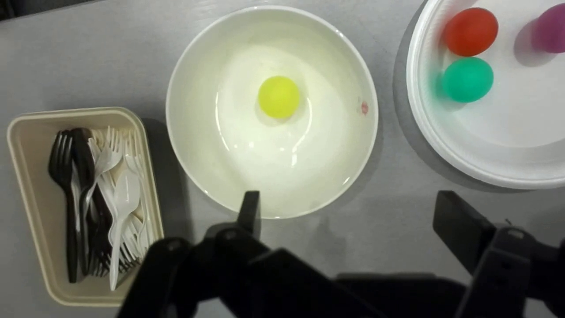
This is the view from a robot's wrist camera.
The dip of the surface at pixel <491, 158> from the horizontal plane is 31°.
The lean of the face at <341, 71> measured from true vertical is 26°.
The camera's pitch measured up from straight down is 15°.
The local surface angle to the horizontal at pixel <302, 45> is 61°.
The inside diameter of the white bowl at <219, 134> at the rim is 17 centimeters.
